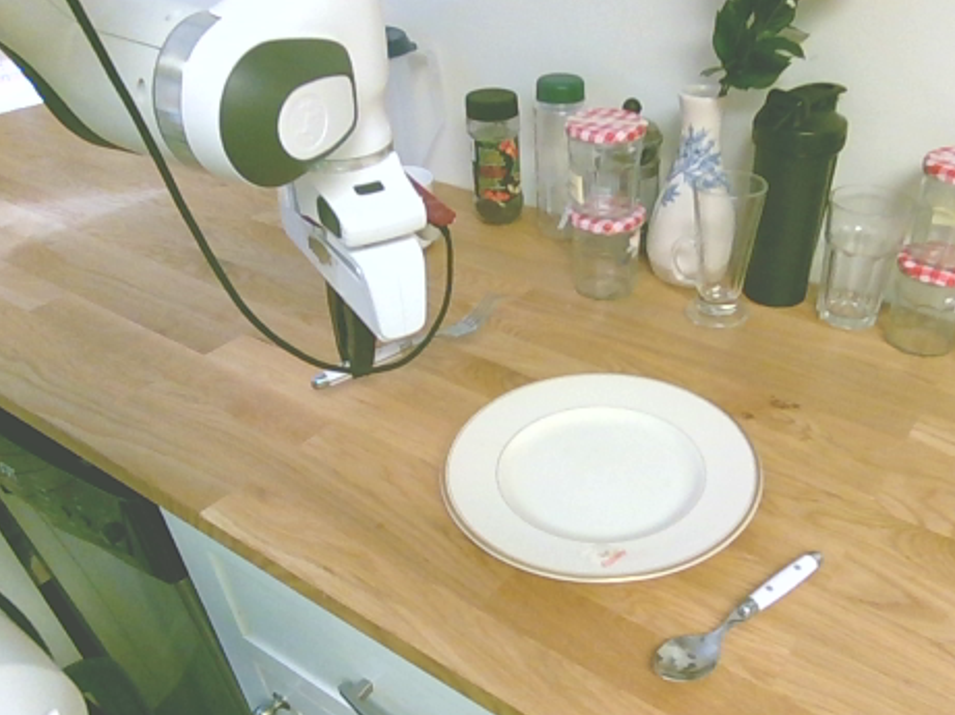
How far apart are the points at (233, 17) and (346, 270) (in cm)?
19.5
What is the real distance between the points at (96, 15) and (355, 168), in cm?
17.1
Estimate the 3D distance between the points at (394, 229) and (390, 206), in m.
0.017
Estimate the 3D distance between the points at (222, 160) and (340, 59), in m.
0.097
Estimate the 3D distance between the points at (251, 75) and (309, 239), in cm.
22.5
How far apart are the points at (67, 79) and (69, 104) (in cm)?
1.9
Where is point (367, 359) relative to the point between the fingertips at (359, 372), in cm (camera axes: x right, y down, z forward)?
1.2, -1.0, -1.7
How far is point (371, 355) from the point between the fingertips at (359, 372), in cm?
2.8
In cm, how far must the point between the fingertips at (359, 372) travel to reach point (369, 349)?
3.5
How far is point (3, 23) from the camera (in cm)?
43.7
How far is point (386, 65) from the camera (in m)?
0.572
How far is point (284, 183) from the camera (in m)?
0.511
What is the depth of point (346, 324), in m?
0.702
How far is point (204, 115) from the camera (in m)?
0.468
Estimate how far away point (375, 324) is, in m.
0.620
